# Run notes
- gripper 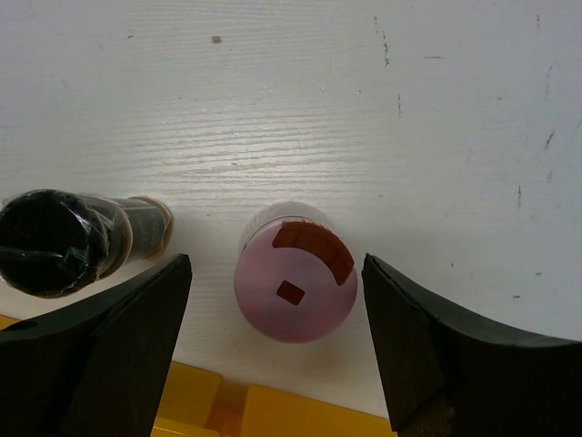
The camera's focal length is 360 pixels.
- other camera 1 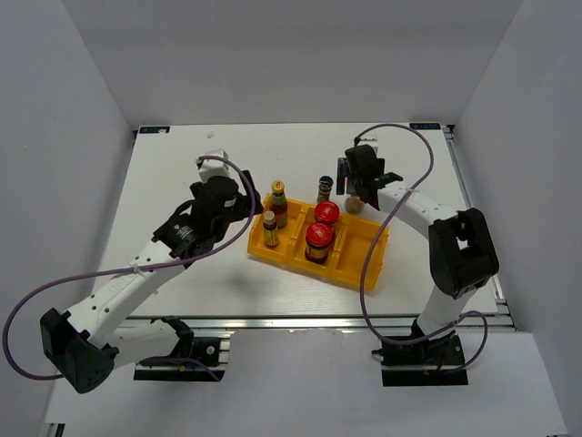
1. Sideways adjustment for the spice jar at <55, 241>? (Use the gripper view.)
3.2 inches to the left.
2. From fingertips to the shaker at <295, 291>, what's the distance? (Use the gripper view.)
0.8 inches.
